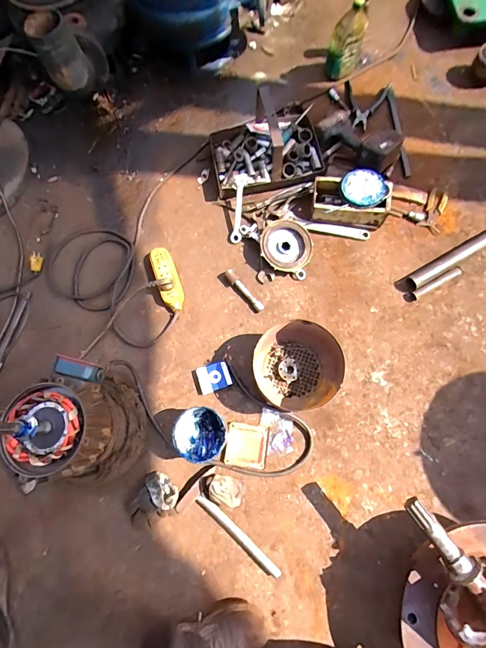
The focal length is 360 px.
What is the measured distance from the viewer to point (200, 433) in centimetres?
88.0

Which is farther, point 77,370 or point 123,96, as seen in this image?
point 123,96

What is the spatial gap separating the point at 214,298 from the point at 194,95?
2.165 feet

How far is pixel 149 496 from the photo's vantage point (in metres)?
0.830

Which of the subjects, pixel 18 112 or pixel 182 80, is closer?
pixel 182 80

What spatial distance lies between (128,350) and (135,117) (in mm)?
767

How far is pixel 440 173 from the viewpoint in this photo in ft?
3.390

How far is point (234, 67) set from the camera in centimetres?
112.7

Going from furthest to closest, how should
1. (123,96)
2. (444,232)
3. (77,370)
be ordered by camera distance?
(123,96)
(444,232)
(77,370)

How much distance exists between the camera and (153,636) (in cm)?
77.0

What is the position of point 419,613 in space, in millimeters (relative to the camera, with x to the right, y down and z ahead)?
(328, 539, 663)

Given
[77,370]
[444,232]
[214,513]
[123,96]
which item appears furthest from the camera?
[123,96]

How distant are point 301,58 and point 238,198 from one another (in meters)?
0.558

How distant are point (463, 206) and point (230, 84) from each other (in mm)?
795

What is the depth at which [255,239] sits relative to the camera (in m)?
1.007

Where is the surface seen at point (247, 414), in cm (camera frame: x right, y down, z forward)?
(1.1, 22.9, 90.2)

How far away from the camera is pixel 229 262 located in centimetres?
101.4

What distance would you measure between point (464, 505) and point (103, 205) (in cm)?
125.9

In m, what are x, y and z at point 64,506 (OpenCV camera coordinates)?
(-0.428, 0.440, 0.858)

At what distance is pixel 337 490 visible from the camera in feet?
2.763

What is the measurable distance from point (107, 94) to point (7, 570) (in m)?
1.360

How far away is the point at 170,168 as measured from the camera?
109.5 centimetres

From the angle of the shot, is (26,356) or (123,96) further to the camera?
(123,96)
